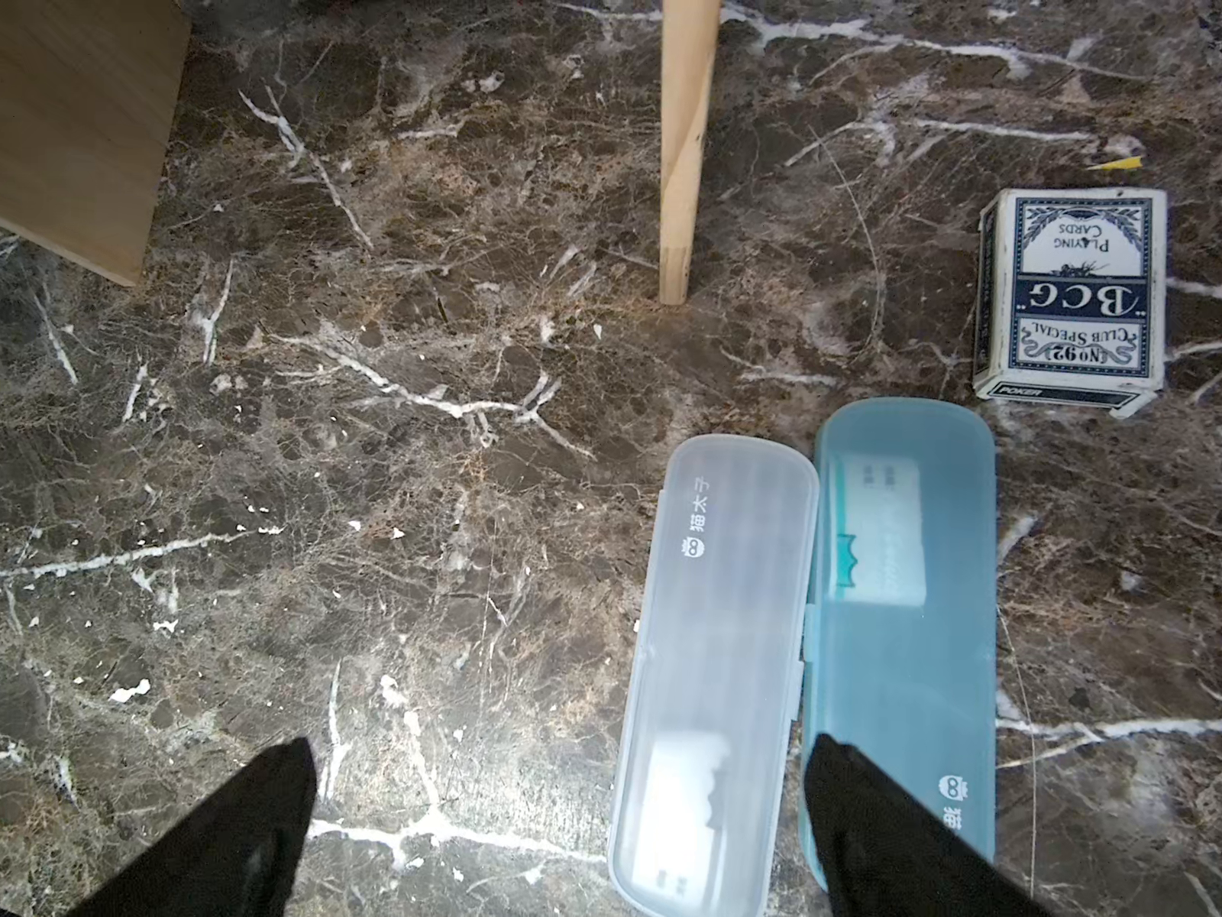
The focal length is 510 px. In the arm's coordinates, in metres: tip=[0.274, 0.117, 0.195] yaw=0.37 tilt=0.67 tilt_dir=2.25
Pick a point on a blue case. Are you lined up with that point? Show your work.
Blue case: at (913, 603)
Going straight down, the gripper lands at: (633, 638)
Gap right in the image ~ 0.130 m
Gap up in the image ~ 0.020 m
Image right, in the arm's axes = (cos(yaw), sin(yaw)) = (cos(0.37), sin(0.37)) = (0.932, 0.362)
Image up, in the arm's axes = (-sin(yaw), cos(yaw)) = (-0.362, 0.932)
Move = gap right * image right + gap up * image up = 0.130 * (0.932, 0.362) + 0.020 * (-0.362, 0.932) = (0.114, 0.066) m
Target = tip + move = (0.274, 0.117) + (0.114, 0.066) = (0.388, 0.183) m
Distance to move = sqrt(0.114**2 + 0.066**2) = 0.132 m
Lined up (within 0.02 m)? 0.132 >= 0.02, so no
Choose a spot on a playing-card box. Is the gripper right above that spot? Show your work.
Playing-card box: at (1073, 300)
Going straight down, the gripper lands at: (633, 638)
Gap right in the image ~ 0.205 m
Gap up in the image ~ 0.151 m
Image right, in the arm's axes = (cos(yaw), sin(yaw)) = (cos(0.37), sin(0.37)) = (0.932, 0.362)
Image up, in the arm's axes = (-sin(yaw), cos(yaw)) = (-0.362, 0.932)
Move = gap right * image right + gap up * image up = 0.205 * (0.932, 0.362) + 0.151 * (-0.362, 0.932) = (0.136, 0.215) m
Target = tip + move = (0.274, 0.117) + (0.136, 0.215) = (0.410, 0.332) m
Distance to move = sqrt(0.136**2 + 0.215**2) = 0.254 m
Lined up (within 0.02 m)? 0.254 >= 0.02, so no
